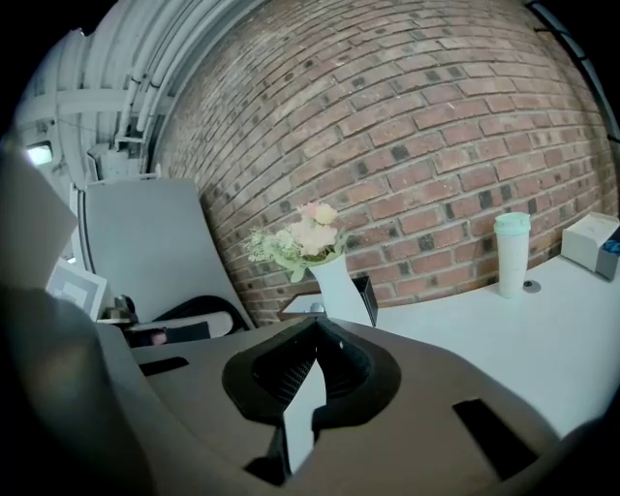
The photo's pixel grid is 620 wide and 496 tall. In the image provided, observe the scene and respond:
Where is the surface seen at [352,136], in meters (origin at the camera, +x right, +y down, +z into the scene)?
(0.097, -0.293, 0.326)

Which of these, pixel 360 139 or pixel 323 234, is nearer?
pixel 323 234

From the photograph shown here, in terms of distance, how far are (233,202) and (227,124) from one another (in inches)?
14.30

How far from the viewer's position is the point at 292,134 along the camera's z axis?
38.5cm

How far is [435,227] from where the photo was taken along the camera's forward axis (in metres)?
0.307

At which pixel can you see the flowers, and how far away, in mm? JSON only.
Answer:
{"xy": [295, 237], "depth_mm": 260}

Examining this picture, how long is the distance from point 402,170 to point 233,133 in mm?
642

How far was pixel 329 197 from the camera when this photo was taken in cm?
40.1

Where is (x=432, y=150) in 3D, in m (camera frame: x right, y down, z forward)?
(0.283, -0.233, 0.258)

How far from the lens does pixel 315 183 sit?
40.5cm

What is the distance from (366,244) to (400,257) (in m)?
0.100

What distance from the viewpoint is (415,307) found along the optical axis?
355mm

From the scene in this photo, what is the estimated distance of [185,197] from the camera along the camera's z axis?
1.686 ft

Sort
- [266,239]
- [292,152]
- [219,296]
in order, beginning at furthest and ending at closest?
[219,296] > [292,152] > [266,239]

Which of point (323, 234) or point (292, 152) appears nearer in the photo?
point (323, 234)

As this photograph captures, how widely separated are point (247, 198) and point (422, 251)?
617 millimetres

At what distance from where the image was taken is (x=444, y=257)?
31.4 centimetres

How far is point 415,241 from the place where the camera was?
13.36 inches
